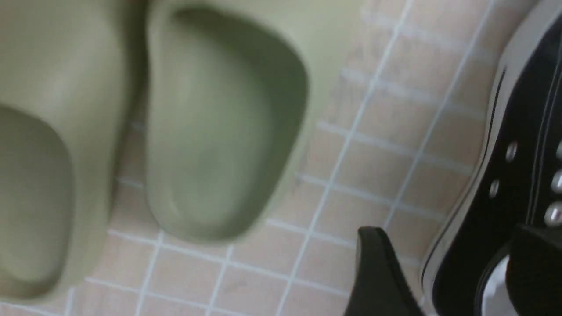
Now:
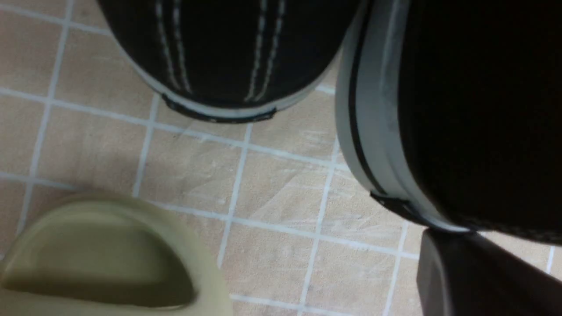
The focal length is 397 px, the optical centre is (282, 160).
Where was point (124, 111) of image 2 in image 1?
out of view
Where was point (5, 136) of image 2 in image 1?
out of view
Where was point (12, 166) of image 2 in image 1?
out of view
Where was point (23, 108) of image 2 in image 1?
out of view
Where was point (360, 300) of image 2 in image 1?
out of view
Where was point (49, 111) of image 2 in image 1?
out of view
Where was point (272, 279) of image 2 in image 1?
out of view
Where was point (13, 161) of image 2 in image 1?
out of view
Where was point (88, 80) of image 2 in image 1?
out of view
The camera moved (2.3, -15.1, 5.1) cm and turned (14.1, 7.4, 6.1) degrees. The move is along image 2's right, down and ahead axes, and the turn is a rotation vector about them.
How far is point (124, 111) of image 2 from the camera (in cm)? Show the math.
In image 1: out of view, so can't triangulate
Estimated depth ≈ 20.1 cm
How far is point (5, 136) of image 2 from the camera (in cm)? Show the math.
In image 1: out of view, so can't triangulate
Estimated depth ≈ 19.4 cm
